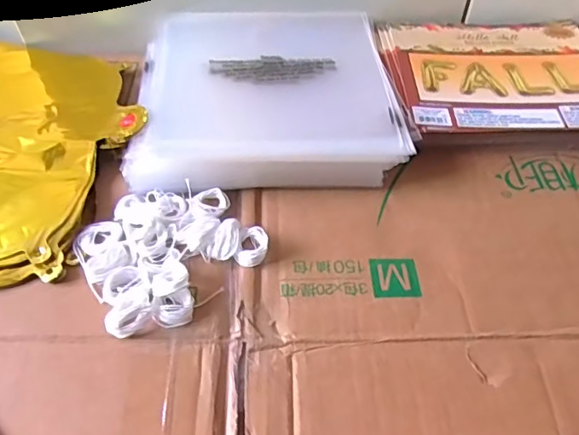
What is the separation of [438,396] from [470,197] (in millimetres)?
175

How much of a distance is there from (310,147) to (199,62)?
157 millimetres

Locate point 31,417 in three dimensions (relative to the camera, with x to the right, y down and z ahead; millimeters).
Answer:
(-154, 119, 321)

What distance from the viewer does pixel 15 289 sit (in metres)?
0.375

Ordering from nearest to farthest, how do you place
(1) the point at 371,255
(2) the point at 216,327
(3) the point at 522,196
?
(2) the point at 216,327 → (1) the point at 371,255 → (3) the point at 522,196

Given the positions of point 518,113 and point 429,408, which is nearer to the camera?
point 429,408

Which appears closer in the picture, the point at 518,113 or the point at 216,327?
the point at 216,327

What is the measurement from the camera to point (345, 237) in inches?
16.03

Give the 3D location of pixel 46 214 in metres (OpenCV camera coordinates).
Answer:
(-0.185, -0.002, 0.409)

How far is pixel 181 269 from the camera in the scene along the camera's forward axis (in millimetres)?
372

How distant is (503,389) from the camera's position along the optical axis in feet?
1.098

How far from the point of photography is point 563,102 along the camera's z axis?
18.85 inches

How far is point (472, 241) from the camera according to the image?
1.332ft

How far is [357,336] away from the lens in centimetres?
35.3

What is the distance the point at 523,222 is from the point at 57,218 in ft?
1.175

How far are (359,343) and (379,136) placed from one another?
0.176 m

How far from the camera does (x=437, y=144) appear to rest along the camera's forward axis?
0.480m

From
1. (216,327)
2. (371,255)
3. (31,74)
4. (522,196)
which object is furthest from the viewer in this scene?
(31,74)

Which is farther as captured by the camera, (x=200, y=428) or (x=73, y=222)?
(x=73, y=222)

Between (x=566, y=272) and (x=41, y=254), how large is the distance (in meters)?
0.379

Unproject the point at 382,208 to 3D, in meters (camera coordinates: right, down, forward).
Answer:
(0.074, -0.007, 0.429)

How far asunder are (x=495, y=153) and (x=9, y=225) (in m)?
0.402

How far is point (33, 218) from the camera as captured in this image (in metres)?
0.407
